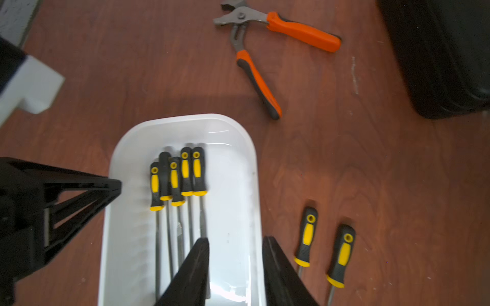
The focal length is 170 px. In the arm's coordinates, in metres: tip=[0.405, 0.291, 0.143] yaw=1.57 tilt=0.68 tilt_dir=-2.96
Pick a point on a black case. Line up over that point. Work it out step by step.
Black case: at (439, 31)
Where the gripper would land: (253, 215)
Error right in the image ≈ 0.188 m
Error up in the image ≈ 0.174 m
Image right, in the arm's axes = (cos(yaw), sin(yaw)) = (cos(1.57), sin(1.57)) = (0.001, 1.000)
Image up, in the arm's axes = (-sin(yaw), cos(yaw)) = (-1.000, 0.001)
Move = error right * image right + error up * image up = 0.188 * (0.001, 1.000) + 0.174 * (-1.000, 0.001) = (-0.174, 0.188) m
Goal = tip + move = (0.405, 0.291) + (-0.174, 0.188) = (0.231, 0.479) m
Distance to move = sqrt((-0.174)^2 + 0.188^2) = 0.256 m
Lined up already (within 0.02 m)? 0.256 >= 0.02, so no
